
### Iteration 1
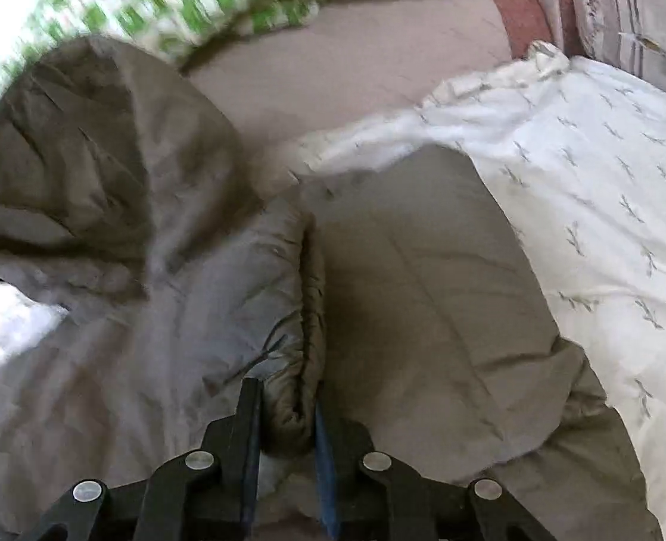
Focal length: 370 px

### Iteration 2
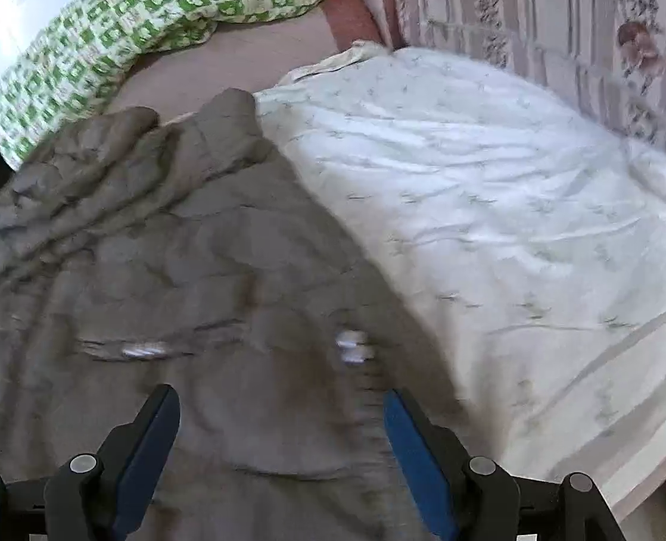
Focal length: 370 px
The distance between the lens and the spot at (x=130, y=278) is 0.254 metres.
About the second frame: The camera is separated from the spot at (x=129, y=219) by 0.327 metres.
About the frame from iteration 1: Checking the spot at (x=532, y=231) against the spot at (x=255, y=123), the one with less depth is the spot at (x=532, y=231).
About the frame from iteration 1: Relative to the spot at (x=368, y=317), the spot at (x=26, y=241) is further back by 0.091 metres.
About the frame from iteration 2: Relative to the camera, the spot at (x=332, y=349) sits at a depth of 0.169 metres.
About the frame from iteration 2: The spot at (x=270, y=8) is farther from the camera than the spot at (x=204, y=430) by 0.352 metres.
